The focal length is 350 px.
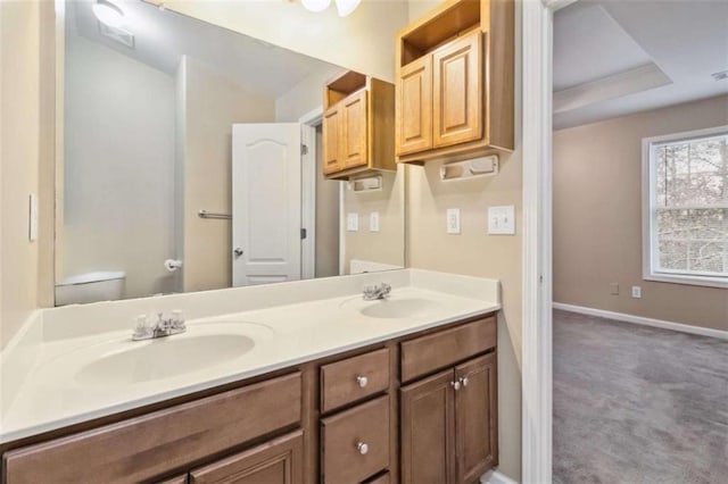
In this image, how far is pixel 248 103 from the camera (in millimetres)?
1471

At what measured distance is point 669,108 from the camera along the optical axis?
380cm

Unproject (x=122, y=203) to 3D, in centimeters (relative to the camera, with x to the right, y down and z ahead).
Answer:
(-81, -13, 118)

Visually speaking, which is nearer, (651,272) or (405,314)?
(405,314)

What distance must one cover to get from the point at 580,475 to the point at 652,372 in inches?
66.0

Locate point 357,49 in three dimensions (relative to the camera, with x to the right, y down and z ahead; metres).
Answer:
(-0.03, -0.99, 1.81)

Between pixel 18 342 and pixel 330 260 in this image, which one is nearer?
pixel 18 342

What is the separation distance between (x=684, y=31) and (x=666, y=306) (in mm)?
2856

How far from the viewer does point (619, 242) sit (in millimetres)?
4227

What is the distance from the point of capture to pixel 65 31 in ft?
3.58

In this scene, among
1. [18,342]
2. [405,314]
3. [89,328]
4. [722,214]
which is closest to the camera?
[18,342]

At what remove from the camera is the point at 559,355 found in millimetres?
3113

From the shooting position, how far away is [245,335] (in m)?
1.12

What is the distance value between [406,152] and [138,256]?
1195 mm

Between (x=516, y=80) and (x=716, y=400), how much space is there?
97.5 inches

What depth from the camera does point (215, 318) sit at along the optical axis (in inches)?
51.3

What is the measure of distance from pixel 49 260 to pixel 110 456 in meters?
0.68

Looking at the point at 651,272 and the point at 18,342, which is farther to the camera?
the point at 651,272

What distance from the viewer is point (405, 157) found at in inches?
67.9

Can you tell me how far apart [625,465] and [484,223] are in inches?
52.4

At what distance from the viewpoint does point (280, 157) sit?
1565 mm

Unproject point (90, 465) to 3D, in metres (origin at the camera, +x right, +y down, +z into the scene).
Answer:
(-0.52, 0.42, 0.67)

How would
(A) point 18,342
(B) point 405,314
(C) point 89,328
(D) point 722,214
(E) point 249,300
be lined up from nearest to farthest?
(A) point 18,342, (C) point 89,328, (E) point 249,300, (B) point 405,314, (D) point 722,214
